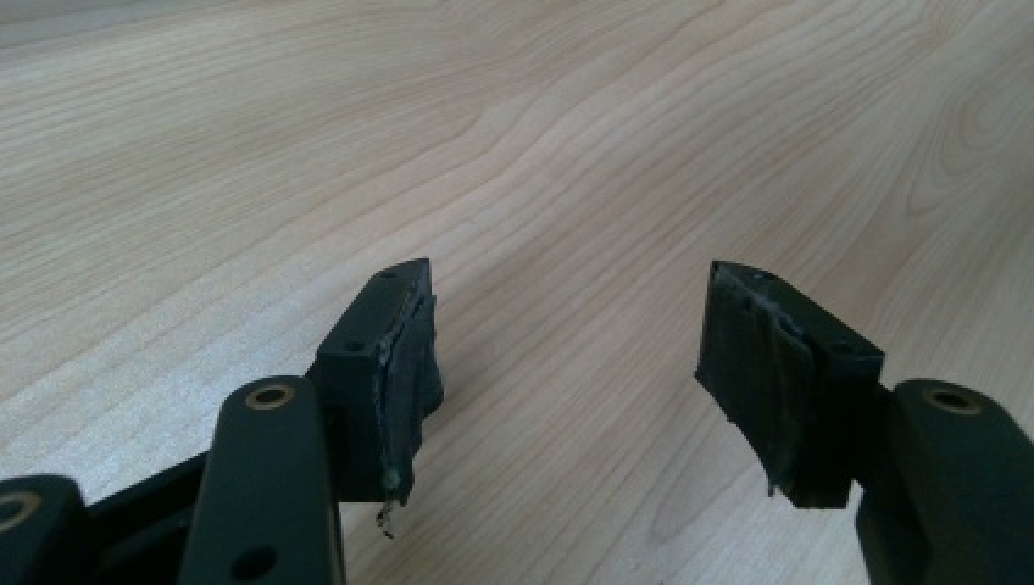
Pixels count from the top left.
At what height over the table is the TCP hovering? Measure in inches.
1.4 in
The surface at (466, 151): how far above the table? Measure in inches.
0.0 in
